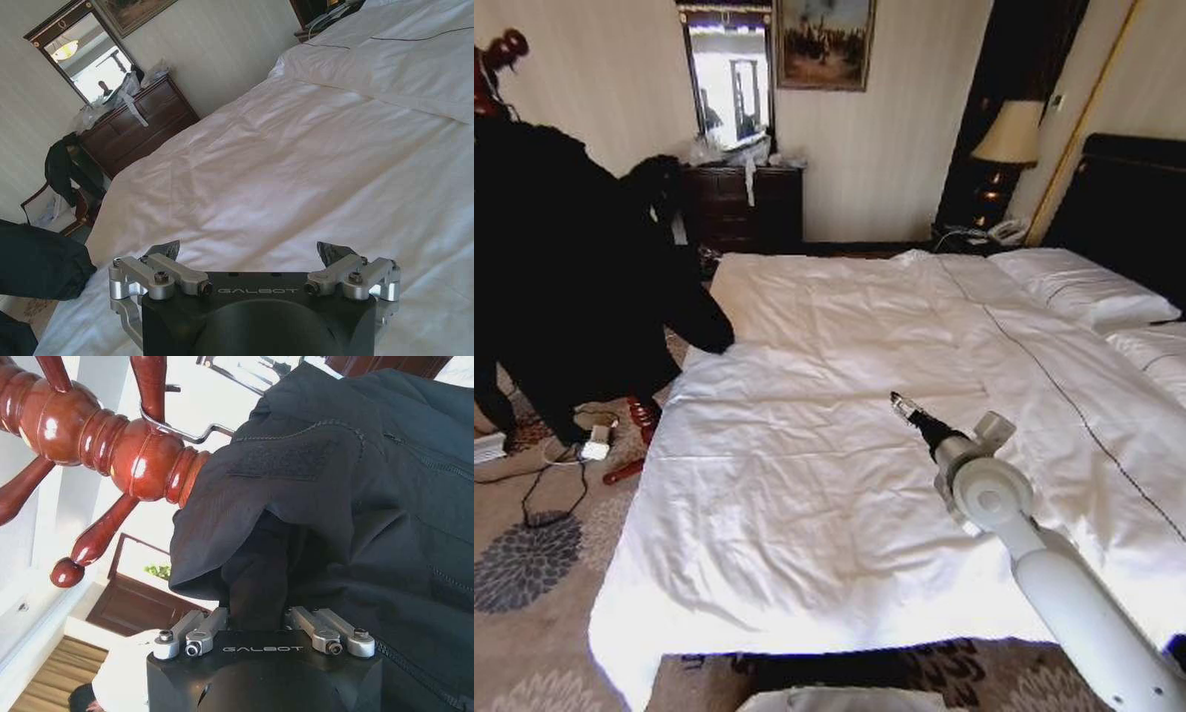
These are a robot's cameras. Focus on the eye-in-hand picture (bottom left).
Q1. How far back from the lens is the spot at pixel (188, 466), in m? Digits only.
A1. 0.301

